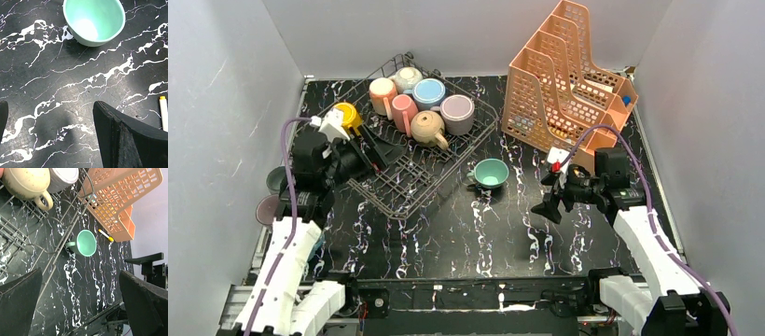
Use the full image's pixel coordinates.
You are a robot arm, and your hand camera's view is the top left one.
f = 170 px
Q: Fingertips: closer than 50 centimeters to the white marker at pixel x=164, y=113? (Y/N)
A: Y.
